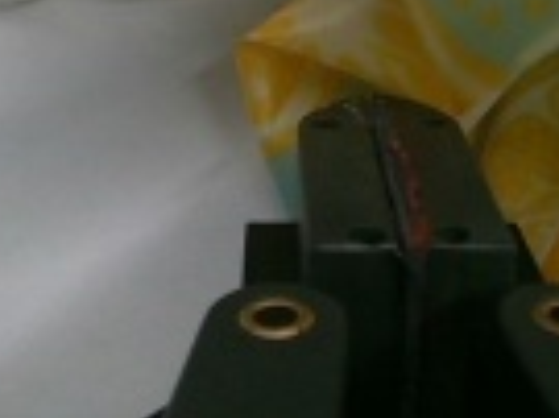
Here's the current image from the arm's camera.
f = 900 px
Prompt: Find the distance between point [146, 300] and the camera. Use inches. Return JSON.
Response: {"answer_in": 4.3}

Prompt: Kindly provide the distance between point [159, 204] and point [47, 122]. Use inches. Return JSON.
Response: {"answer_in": 0.7}

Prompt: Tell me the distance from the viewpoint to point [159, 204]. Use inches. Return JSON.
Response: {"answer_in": 4.4}

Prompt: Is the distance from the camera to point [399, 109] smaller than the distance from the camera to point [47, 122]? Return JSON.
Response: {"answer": true}

